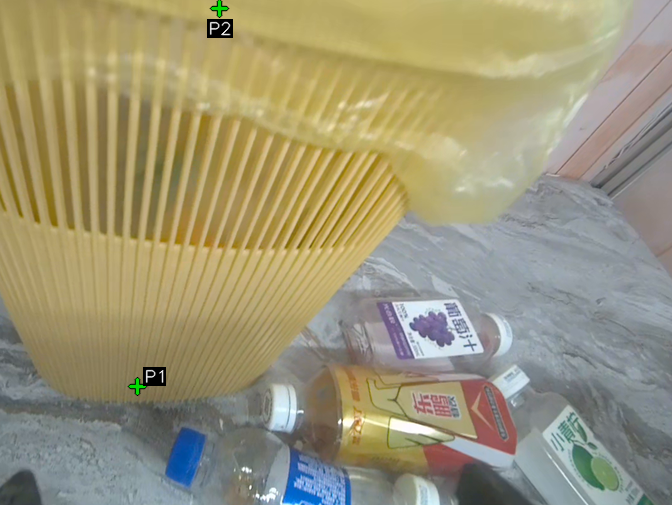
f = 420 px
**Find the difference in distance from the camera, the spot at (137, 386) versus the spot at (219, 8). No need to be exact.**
about 19 centimeters

